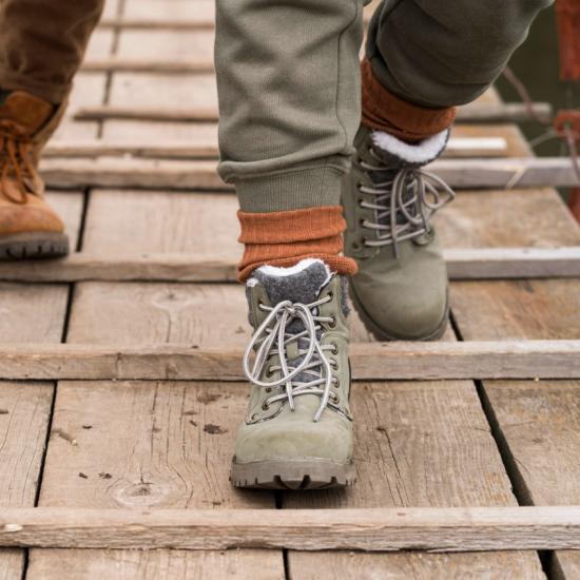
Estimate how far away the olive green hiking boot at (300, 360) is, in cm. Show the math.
Opposite edges: (301, 262), (300, 488)
True size ≈ 20.1 cm
Apparent size = √((301 - 300)² + (488 - 262)²) = 226 px
Focal length ≈ 2350 px
Distance from the camera = focal length · true size / apparent size = 2350 · 20.1 / 226 = 209.0 cm
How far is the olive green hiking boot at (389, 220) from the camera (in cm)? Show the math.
Opposite edges: (391, 135), (392, 340)
True size ≈ 20.2 cm
Apparent size = √((392 - 391)² + (340 - 135)²) = 205 px
Distance from the camera = focal length · true size / apparent size = 2350 · 20.2 / 205 = 231.6 cm
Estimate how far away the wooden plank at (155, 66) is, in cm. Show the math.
Opposite edges: (82, 64), (213, 66)
True size ≈ 20.3 cm
Apparent size = √((213 - 82)² + (66 - 64)²) = 131 px
Distance from the camera = focal length · true size / apparent size = 2350 · 20.3 / 131 = 364.2 cm
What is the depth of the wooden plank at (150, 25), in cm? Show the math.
Opposite edges: (99, 23), (213, 27)
True size ≈ 19.9 cm
Apparent size = √((213 - 99)² + (27 - 23)²) = 114 px
Distance from the camera = focal length · true size / apparent size = 2350 · 19.9 / 114 = 410.2 cm
